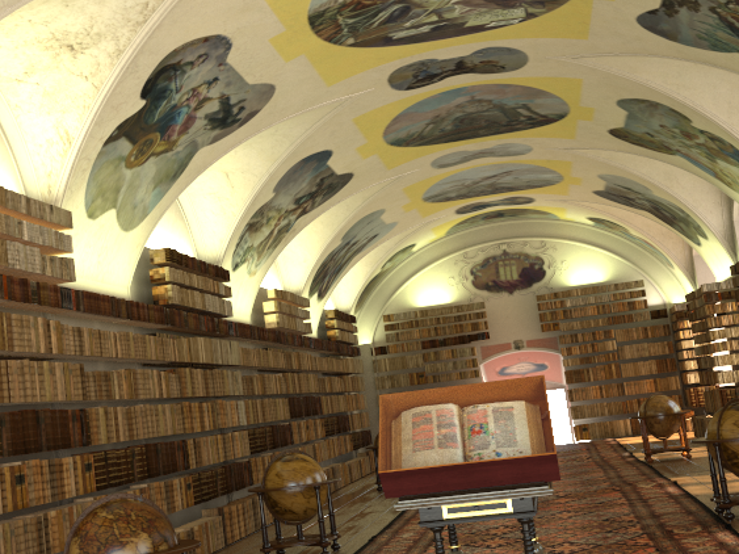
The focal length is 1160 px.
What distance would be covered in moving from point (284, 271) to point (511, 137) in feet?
23.9

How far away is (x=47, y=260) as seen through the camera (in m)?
13.8

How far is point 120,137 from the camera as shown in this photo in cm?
1552

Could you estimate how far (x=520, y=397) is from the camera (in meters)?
8.71

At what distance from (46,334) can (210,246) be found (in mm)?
9309

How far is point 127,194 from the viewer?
667 inches

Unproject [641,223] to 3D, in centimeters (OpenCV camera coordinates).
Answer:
(824, -164, 3629)

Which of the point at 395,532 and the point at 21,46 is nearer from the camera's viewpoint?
the point at 21,46

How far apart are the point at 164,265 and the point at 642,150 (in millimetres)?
11704

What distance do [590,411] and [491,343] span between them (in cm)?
387

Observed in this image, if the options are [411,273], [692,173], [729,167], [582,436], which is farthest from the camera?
[411,273]

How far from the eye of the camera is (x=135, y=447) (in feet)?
52.3

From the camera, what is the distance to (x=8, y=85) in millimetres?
14084

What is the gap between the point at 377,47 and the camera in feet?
59.9

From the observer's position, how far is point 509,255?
130 feet

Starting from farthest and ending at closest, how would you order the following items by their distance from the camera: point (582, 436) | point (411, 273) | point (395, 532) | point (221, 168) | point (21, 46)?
point (411, 273), point (582, 436), point (221, 168), point (395, 532), point (21, 46)

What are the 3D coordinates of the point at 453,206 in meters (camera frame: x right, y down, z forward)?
(2.47, -2.09, 34.82)

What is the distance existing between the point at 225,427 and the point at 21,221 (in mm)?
8262

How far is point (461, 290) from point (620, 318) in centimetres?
522

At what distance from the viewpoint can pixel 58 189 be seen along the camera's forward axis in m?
14.9

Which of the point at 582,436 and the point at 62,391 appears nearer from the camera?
the point at 62,391

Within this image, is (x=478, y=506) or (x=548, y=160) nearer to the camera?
(x=478, y=506)

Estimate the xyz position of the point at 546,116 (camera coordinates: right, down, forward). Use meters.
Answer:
(3.65, -3.33, 24.38)
